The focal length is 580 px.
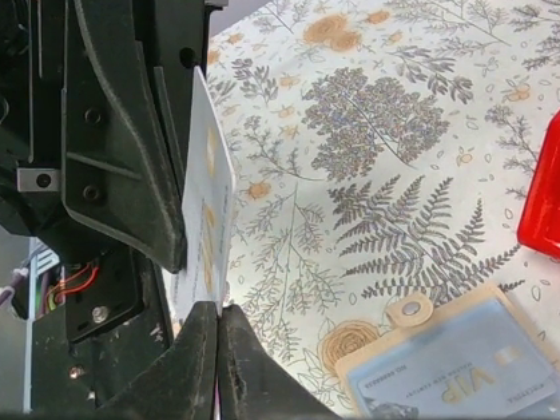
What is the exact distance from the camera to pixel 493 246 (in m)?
0.365

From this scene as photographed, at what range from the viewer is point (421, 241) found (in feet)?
1.270

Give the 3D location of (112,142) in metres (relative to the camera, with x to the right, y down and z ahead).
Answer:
(-0.064, -0.026, 0.217)

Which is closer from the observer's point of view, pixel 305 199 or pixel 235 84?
pixel 305 199

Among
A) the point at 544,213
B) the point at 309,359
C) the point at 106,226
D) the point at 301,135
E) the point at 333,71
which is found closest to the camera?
the point at 106,226

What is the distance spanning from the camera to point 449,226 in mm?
387

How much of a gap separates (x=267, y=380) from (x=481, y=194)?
333 millimetres

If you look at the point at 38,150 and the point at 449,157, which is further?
the point at 449,157

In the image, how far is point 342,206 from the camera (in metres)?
0.436

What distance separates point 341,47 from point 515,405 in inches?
14.97

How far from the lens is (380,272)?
384mm

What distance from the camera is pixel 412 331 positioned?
34.2 cm

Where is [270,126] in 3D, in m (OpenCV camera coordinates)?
(-0.010, -0.076, 0.537)

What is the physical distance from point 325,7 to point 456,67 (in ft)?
0.662

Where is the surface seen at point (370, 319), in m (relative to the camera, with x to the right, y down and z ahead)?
(0.056, 0.068, 0.365)

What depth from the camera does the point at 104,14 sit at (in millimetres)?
203

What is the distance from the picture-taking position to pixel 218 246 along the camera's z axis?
0.555 ft

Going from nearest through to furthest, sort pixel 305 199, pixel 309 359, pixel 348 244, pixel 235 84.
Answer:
pixel 309 359, pixel 348 244, pixel 305 199, pixel 235 84

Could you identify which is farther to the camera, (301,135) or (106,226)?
(301,135)

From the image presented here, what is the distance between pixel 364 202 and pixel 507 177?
0.095 metres

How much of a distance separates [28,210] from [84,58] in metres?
0.254

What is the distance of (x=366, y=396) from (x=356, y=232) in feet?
0.417

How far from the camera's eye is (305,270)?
41.0 cm
